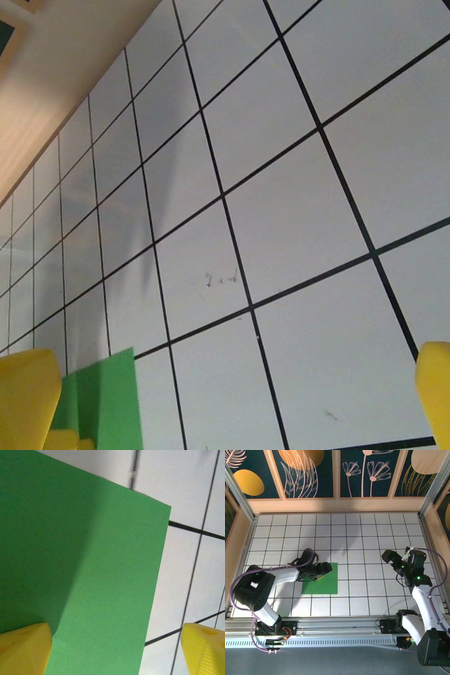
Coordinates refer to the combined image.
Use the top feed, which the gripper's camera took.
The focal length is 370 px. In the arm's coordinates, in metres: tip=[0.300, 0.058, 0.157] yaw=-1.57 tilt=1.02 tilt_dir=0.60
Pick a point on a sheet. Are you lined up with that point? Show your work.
Sheet: at (105, 403)
Where the gripper would land if lowered vertically: (421, 354)
Gap right in the image ≈ -0.316 m
Gap up in the image ≈ -0.048 m
Image right, in the arm's axes = (cos(yaw), sin(yaw)) = (cos(-1.57), sin(-1.57)) = (0.001, -1.000)
Image up, in the arm's axes = (-sin(yaw), cos(yaw)) = (1.000, 0.001)
Move = gap right * image right + gap up * image up = -0.316 * (0.001, -1.000) + (-0.048) * (1.000, 0.001) = (-0.048, 0.316) m
New position = tip + move = (0.300, 0.058) + (-0.048, 0.316) = (0.252, 0.374) m
Distance to move = sqrt((-0.048)^2 + 0.316^2) = 0.320 m
Lined up (within 0.02 m)? 0.320 >= 0.02, so no
